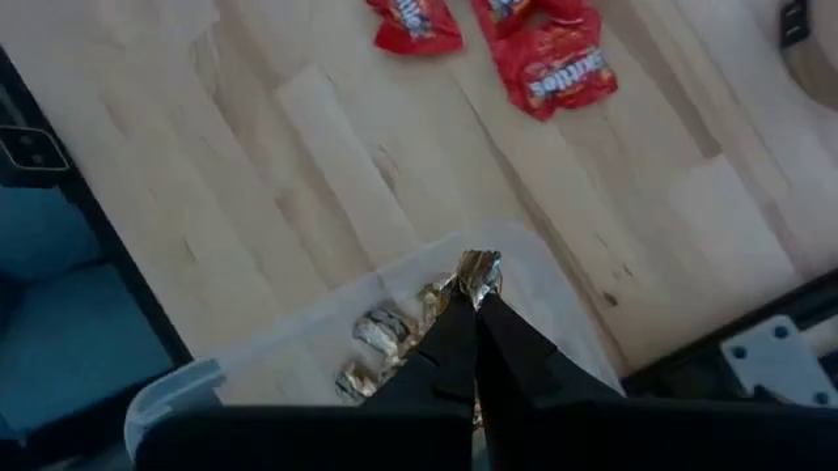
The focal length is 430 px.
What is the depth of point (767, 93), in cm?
31.0
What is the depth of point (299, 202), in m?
0.37
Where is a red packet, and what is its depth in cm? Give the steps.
Position in the image: (420, 30)
Edges: (380, 28), (457, 28)
Apparent span = 457 - 380 = 77 px
Actual span ≈ 6.0 cm
Distance from the camera = focal length · actual span / apparent span = 430 · 6.0 / 77 = 33.5 cm
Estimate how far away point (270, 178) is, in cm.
36.8
